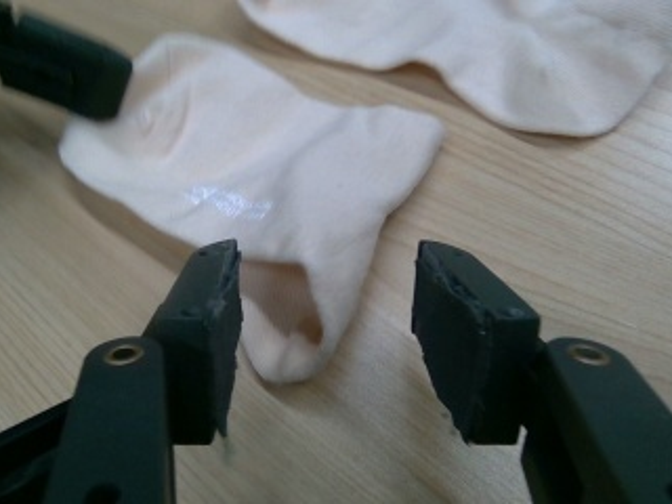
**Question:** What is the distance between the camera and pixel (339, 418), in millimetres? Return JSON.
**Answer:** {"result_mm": 114}

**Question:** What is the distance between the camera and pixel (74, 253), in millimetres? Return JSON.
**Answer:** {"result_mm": 146}

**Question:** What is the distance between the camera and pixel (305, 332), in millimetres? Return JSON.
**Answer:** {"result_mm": 110}

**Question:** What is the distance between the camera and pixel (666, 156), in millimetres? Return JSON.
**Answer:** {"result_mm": 153}

